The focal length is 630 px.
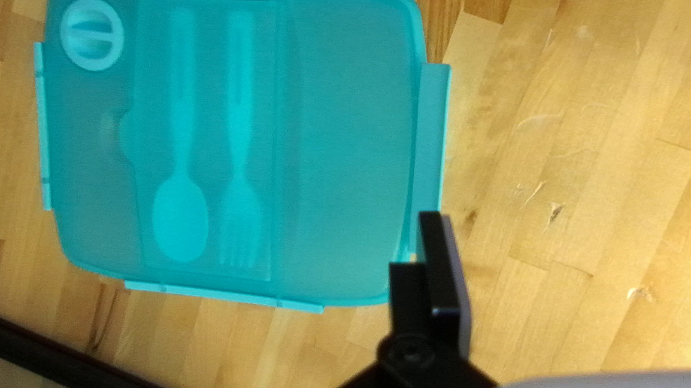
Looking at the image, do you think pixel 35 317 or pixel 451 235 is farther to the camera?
pixel 35 317

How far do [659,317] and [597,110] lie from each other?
142 mm

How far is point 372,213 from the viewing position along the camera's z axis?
1.085ft

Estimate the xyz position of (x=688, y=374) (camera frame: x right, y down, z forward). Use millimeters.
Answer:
(44, 23, 80)

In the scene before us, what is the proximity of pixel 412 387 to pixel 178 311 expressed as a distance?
1.344ft

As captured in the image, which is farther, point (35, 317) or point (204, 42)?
point (35, 317)

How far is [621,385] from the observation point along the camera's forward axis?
7.8cm

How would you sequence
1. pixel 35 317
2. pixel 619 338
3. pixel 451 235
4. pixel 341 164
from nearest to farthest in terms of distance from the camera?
pixel 451 235, pixel 341 164, pixel 619 338, pixel 35 317

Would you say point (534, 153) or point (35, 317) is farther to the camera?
point (35, 317)

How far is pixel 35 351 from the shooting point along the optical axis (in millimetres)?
498

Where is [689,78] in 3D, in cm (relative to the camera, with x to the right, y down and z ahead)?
(20.7, -7.0, 37.2)

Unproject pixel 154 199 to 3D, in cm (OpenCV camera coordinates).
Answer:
(-10.8, 0.3, 35.9)

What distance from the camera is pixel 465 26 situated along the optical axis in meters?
0.394

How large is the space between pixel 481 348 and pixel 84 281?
30.4 cm

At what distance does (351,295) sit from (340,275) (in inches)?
0.50

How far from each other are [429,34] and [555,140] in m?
0.105

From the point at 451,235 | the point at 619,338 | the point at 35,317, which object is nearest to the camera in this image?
the point at 451,235

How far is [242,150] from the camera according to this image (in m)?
0.338

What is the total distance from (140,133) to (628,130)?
0.291 metres

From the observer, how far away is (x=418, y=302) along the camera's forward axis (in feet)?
0.408

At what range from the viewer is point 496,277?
42.1cm

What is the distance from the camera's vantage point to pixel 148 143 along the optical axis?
35.2 centimetres

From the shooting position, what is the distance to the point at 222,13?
32.5 centimetres
